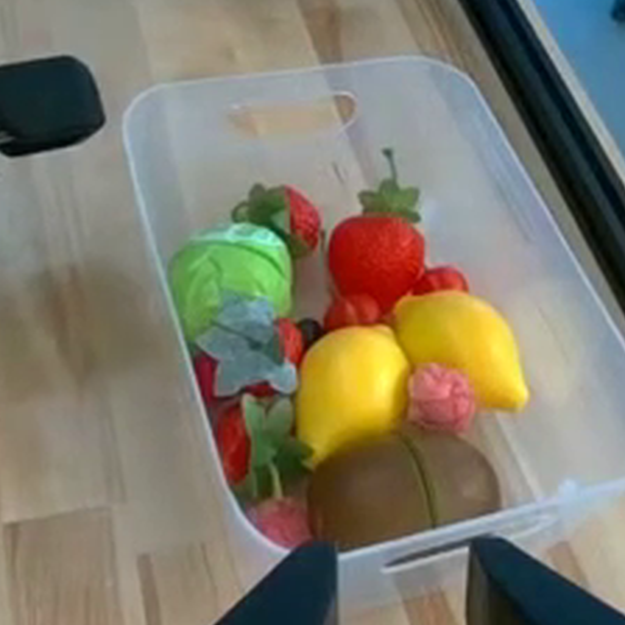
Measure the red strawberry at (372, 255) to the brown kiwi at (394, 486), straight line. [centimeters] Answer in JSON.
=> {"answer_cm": 10}
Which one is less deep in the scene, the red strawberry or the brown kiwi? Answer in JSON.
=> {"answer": "brown kiwi"}
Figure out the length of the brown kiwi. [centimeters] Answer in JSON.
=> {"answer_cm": 6}
